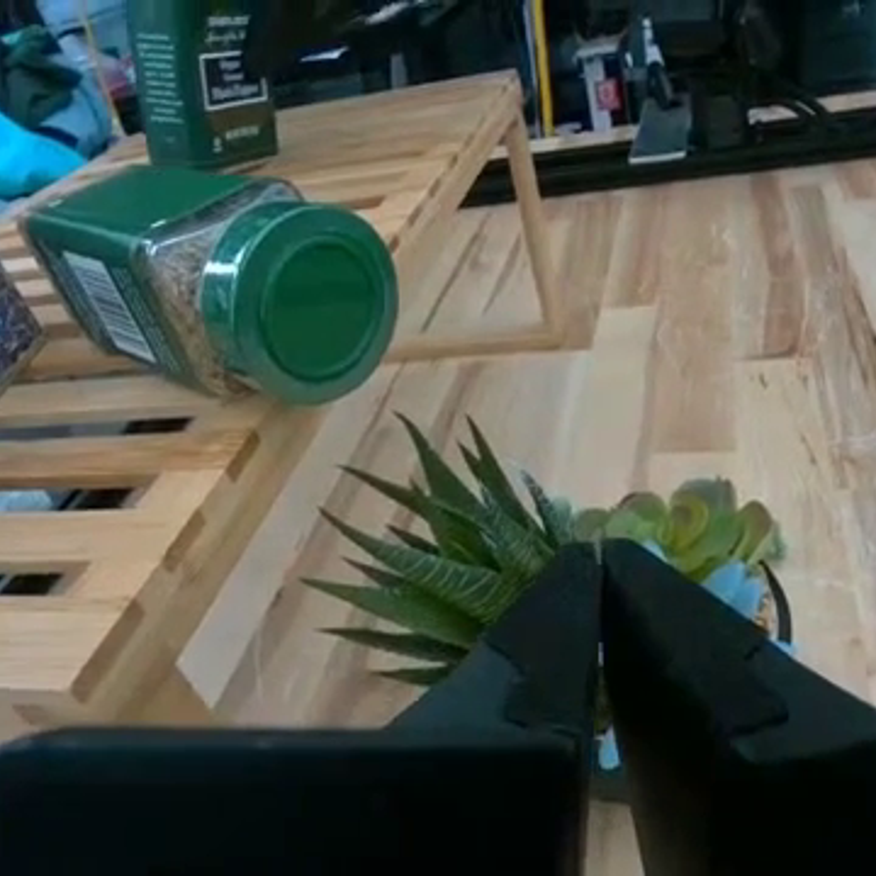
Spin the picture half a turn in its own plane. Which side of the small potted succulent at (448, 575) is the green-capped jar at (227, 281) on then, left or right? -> Right
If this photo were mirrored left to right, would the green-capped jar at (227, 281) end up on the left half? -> No
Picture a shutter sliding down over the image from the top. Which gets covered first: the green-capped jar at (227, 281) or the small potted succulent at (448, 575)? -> The green-capped jar
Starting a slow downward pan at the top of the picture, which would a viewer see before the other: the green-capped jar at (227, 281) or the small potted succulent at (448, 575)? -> The green-capped jar
